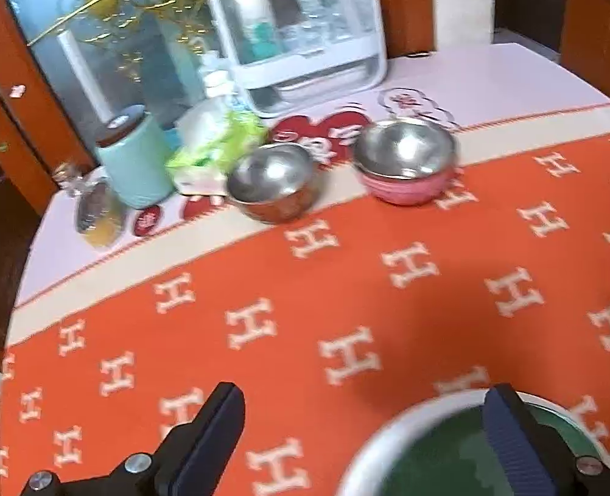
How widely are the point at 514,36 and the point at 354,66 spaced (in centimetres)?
293.8

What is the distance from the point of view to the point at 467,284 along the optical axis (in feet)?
1.12

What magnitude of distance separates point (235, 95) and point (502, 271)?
502 mm

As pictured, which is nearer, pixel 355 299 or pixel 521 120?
pixel 355 299

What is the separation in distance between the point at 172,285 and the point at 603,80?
7.548 ft

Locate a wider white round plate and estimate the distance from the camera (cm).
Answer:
[355, 492], 23.0 cm

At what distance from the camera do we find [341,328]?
0.34 m

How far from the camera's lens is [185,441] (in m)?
0.08

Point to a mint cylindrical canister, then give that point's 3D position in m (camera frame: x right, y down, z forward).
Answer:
[134, 161], at (-0.245, -0.127, 0.488)

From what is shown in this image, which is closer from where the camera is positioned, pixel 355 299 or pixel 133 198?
pixel 355 299

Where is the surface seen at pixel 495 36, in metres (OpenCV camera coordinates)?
(1.493, -1.847, 2.491)

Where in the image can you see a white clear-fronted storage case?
(301, 24)

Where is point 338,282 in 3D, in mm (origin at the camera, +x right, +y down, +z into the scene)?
(34, 35, 379)

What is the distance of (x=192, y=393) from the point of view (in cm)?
33.7

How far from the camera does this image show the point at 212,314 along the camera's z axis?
391 millimetres

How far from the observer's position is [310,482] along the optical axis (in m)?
0.26

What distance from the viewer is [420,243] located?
38.6 centimetres

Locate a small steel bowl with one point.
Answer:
[271, 181]

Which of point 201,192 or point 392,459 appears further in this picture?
point 201,192

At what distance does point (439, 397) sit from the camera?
27.9 cm

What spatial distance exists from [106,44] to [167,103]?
19.3 centimetres
